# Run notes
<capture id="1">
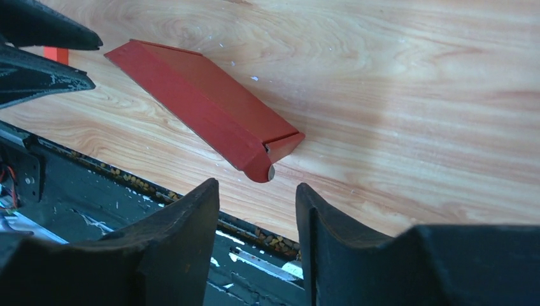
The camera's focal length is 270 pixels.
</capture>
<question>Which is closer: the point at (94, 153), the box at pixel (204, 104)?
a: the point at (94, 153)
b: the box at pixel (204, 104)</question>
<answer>b</answer>
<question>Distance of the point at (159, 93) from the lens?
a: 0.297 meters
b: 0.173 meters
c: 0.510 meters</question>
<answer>b</answer>
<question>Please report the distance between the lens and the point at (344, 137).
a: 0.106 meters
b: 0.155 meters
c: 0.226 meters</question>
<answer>c</answer>
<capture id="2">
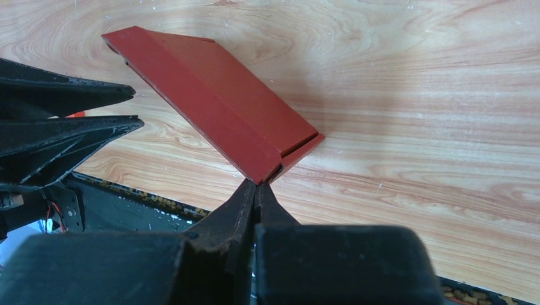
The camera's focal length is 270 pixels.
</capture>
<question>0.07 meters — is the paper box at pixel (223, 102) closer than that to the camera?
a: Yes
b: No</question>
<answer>b</answer>
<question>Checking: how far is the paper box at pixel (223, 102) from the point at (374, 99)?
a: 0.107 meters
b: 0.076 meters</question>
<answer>a</answer>
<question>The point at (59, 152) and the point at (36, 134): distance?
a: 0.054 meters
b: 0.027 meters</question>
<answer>b</answer>
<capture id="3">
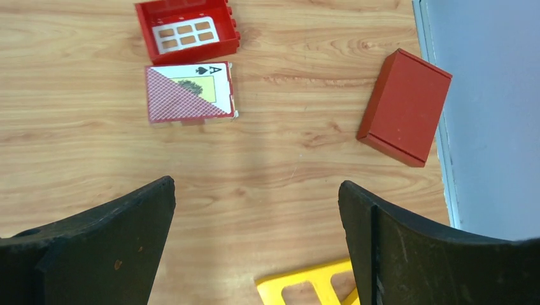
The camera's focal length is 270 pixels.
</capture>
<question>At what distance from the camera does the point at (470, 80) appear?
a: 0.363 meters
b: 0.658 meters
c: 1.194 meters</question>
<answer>a</answer>
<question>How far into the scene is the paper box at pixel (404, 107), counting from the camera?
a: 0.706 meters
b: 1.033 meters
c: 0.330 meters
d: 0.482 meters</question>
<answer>c</answer>
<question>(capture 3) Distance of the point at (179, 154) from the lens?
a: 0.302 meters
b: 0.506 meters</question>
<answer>a</answer>
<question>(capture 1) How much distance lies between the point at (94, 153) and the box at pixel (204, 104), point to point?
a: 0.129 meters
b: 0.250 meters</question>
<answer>b</answer>
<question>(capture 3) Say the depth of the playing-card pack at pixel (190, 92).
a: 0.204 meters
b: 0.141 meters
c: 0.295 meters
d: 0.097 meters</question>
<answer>c</answer>
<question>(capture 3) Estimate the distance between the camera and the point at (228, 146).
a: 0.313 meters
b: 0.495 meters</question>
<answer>a</answer>
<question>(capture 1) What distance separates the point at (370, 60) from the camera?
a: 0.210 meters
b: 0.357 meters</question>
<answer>a</answer>
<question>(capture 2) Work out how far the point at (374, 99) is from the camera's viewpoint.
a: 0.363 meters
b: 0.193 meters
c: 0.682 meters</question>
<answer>b</answer>
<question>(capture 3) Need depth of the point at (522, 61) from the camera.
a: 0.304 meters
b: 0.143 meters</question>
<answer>a</answer>
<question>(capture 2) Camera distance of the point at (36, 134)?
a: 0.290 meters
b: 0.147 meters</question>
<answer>b</answer>
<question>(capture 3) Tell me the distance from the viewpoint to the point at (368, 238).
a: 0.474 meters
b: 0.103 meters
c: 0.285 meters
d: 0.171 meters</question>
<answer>b</answer>
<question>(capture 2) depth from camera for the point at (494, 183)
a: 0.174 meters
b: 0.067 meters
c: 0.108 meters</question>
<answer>a</answer>
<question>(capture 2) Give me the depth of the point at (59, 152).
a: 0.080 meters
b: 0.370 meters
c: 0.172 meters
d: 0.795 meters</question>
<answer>c</answer>
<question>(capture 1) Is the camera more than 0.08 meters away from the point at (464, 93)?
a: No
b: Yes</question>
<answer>b</answer>
